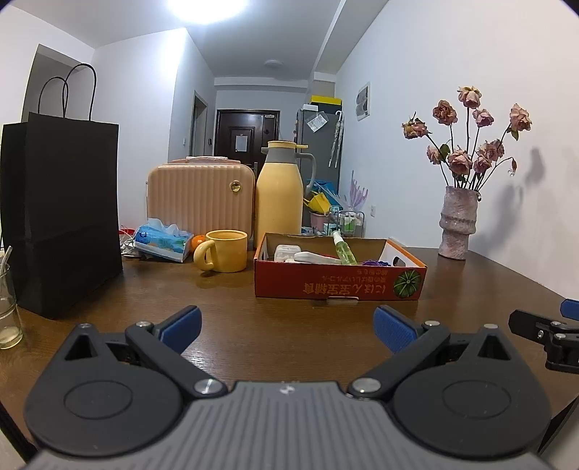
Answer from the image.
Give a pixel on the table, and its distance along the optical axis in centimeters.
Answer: (253, 325), 38.7 cm
